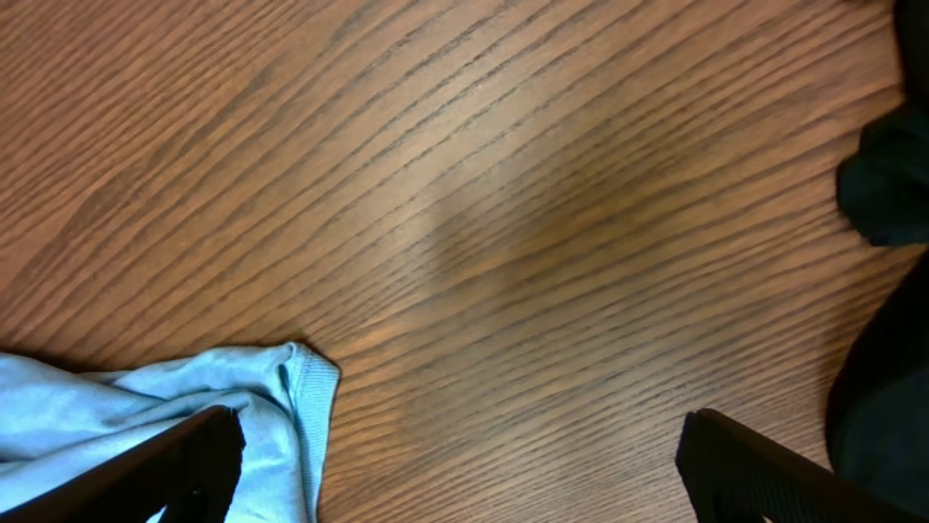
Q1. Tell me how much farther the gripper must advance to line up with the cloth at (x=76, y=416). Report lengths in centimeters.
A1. The along-axis distance from the fingertips to the cloth at (x=76, y=416) works out to 9.9 centimeters.

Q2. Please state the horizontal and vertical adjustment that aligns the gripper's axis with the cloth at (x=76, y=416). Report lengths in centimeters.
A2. To line the gripper up with the cloth at (x=76, y=416) in its own frame, it should move 18.5 centimeters left and 9.0 centimeters down.

